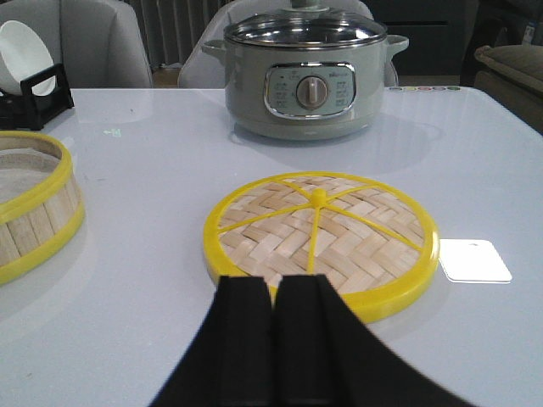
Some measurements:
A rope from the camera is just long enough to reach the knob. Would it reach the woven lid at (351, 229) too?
Yes.
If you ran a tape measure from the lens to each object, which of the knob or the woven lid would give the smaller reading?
The woven lid.
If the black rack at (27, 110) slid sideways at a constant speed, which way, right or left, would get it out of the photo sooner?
Left.
